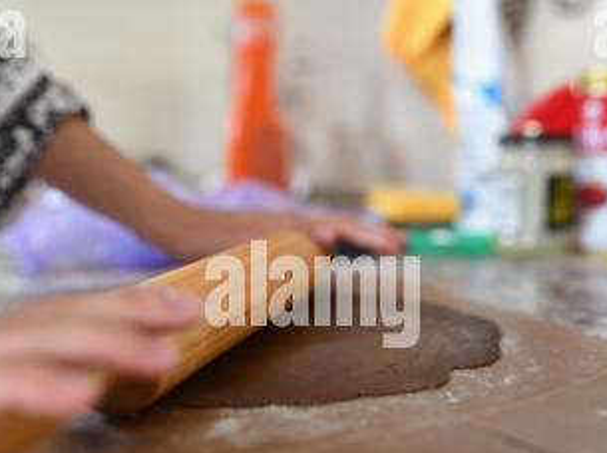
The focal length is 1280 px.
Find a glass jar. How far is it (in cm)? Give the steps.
Position in the image: (536, 193)
Edge pixels: (532, 251), (540, 136)
Apparent size = sqrt((540 - 532)**2 + (251 - 136)**2) = 115 px
Actual size ~ 12.8 cm
Depth = focal length * actual size / apparent size = 1280 * 12.8 / 115 = 142.5 cm
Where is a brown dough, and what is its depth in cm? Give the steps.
Position in the image: (341, 362)
Edge pixels: (166, 398), (500, 338)
Apparent size = sqrt((500 - 166)**2 + (398 - 338)**2) = 339 px
Actual size ~ 24.0 cm
Depth = focal length * actual size / apparent size = 1280 * 24.0 / 339 = 90.6 cm
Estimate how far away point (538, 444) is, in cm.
75.2
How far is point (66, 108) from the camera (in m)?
1.209
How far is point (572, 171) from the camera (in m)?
1.430
